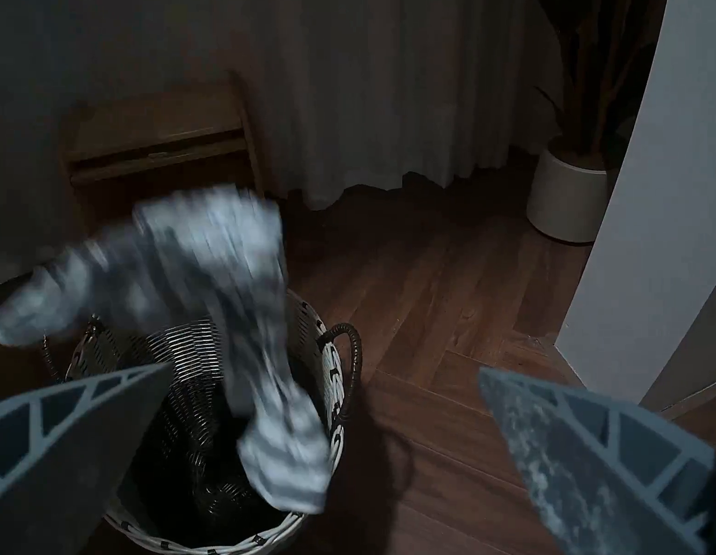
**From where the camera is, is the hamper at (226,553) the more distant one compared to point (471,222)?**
No.

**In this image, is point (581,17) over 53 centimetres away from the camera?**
Yes.

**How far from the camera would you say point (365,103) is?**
Approximately 116.9 centimetres.

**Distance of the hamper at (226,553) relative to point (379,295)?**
Approximately 71.0 centimetres.

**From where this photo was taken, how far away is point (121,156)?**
Approximately 88.8 centimetres.

